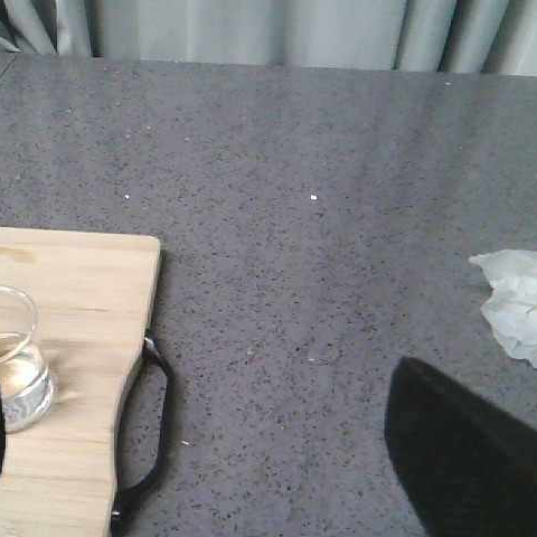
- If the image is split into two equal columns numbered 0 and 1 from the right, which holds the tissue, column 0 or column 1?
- column 0
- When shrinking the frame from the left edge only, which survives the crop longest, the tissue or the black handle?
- the tissue
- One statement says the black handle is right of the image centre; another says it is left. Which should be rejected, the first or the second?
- the first
